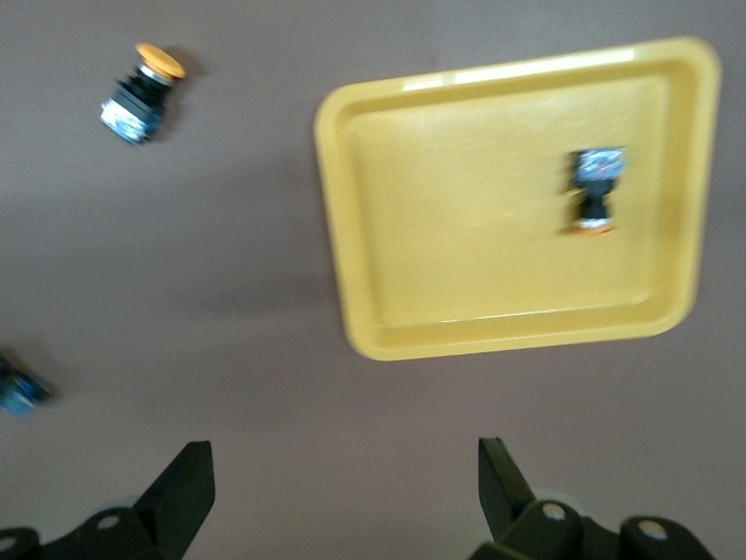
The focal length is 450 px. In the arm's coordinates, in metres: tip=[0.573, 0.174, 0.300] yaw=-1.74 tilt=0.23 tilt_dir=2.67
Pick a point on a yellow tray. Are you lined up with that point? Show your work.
Yellow tray: at (447, 174)
Going straight down, the gripper lands at: (382, 240)
Gap right in the image: about 0.060 m
Gap up in the image: about 0.064 m
Image right, in the arm's axes = (cos(yaw), sin(yaw)) = (cos(-1.74), sin(-1.74)) = (-0.168, -0.986)
Image up, in the arm's axes = (-sin(yaw), cos(yaw)) = (0.986, -0.168)
Move = gap right * image right + gap up * image up = 0.060 * (-0.168, -0.986) + 0.064 * (0.986, -0.168) = (0.053, -0.070) m
Target = tip + move = (0.573, 0.174) + (0.053, -0.070) = (0.626, 0.104) m
Length of the move = sqrt(0.053^2 + (-0.070)^2) = 0.088 m
Lined up (within 0.02 m)? 0.088 >= 0.02, so no
